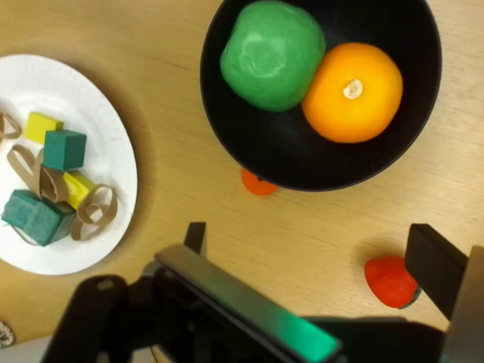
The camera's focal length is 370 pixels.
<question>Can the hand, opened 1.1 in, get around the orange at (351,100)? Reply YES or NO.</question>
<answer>NO</answer>
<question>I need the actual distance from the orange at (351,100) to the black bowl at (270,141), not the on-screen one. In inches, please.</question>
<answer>~3.5 in</answer>
